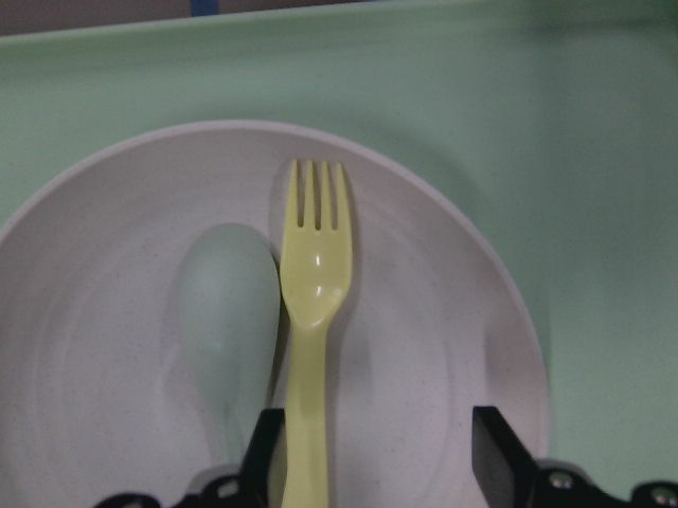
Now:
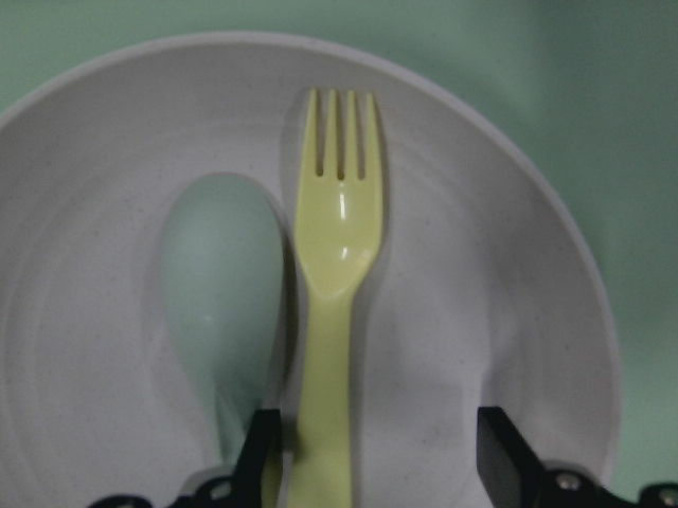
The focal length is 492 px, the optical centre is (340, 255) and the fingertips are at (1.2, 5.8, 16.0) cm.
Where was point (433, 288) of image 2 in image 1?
[397, 318]
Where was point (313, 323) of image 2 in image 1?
[295, 348]
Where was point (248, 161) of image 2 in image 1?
[245, 214]
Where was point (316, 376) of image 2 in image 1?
[298, 393]
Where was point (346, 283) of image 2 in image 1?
[322, 315]
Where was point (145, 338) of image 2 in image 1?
[158, 362]
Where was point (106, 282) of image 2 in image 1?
[126, 314]
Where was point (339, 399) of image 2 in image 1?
[317, 413]
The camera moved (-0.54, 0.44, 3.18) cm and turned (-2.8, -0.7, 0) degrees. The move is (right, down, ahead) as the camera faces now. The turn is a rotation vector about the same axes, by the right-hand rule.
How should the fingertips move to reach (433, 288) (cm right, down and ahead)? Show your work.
Same point in image 1: (397, 318)
Lens distortion: small
Corrected for the turn = (397, 318) rotated by (2.8, 0.7, 0) degrees = (403, 294)
Disparity in x = 403 − 433 = -30 px
Pixels from centre = 403 − 340 = 63 px
Depth = (focal length × move right − pixels from centre × move ahead) / disparity = (492 × (-0.54) − 63 × 3.18) / (-30) = (-265.68 − 200.34) / (-30) = -466.02 / (-30) = 15.5 cm
Right of the camera = (x − centre x) × depth / focal length = (433 − 340) × 15.5 / 492 = 2.9 cm
Down from the camera = (y − centre y) × depth / focal length = (288 − 255) × 15.5 / 492 = 1.0 cm
From the fingertips = (right, down, depth) − fingertips = (2.9, 1.0, 15.5) − (1.2, 5.8, 16.0) = (1.7, -4.8, -0.5) cm
If I closed now, would that point be between the fingertips? no
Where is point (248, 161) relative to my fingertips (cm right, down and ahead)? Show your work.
Same point in image 1: (245, 214)
Lens distortion: small
Corrected for the turn = (245, 214) rotated by (2.8, 0.7, 0) degrees = (251, 190)
Disparity in y = 190 − 161 = 29 px
Pixels from centre = 190 − 255 = -65 px
Depth = (focal length × move down − pixels from centre × move ahead) / disparity = (492 × 0.44 − (-65) × 3.18) / 29 = (216.48 − (-206.7)) / 29 = 423.18 / 29 = 14.6 cm
Right of the camera = (x − centre x) × depth / focal length = (248 − 340) × 14.6 / 492 = -2.7 cm
Down from the camera = (y − centre y) × depth / focal length = (161 − 255) × 14.6 / 492 = -2.8 cm
From the fingertips = (right, down, depth) − fingertips = (-2.7, -2.8, 14.6) − (1.2, 5.8, 16.0) = (-3.9, -8.6, -1.4) cm
If I closed now, would that point be between the fingertips? no
